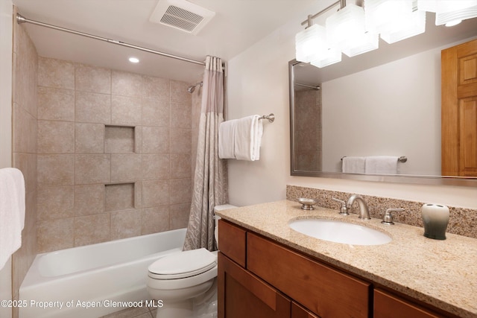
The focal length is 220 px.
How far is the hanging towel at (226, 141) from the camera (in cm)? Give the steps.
Edges: (228, 120), (226, 159)
Real size ≈ 34.7 cm
Size in pixels = √((228 - 226)² + (159 - 120)²) = 39 px
Distance from the camera = focal length × real size / size in pixels = 220 × 34.7 / 39 = 195.7 cm
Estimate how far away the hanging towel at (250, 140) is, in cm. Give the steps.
Edges: (250, 115), (247, 160)
Real size ≈ 35.7 cm
Size in pixels = √((250 - 247)² + (160 - 115)²) = 45 px
Distance from the camera = focal length × real size / size in pixels = 220 × 35.7 / 45 = 174.5 cm
